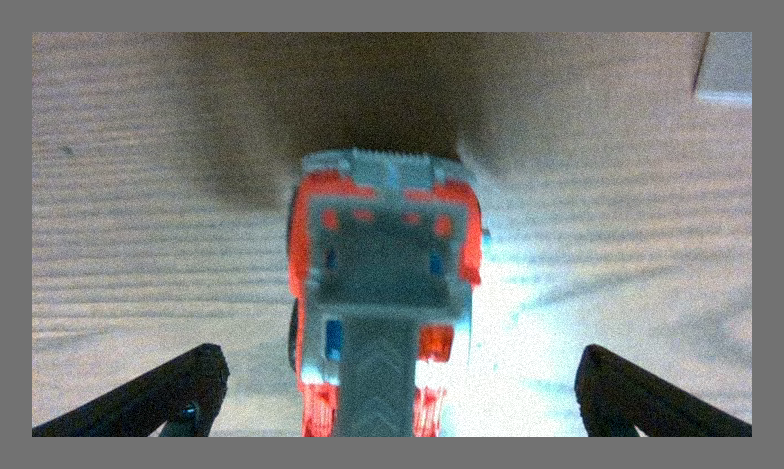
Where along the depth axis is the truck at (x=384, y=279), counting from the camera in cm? 9.3
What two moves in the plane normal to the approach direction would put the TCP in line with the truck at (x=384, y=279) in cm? 0.2 to the left, then 2.1 up
